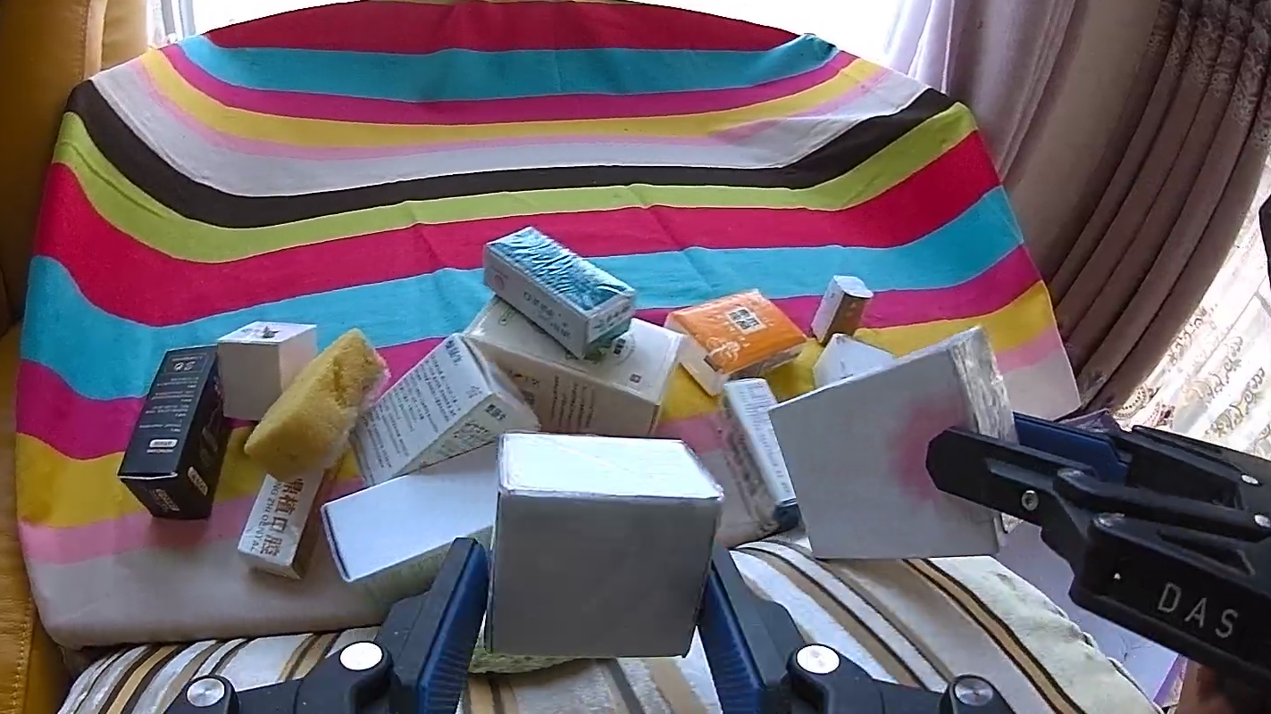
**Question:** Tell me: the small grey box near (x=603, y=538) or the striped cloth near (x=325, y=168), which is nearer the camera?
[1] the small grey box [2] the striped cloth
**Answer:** 1

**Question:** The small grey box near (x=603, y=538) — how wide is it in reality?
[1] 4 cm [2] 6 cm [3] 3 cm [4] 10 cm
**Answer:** 1

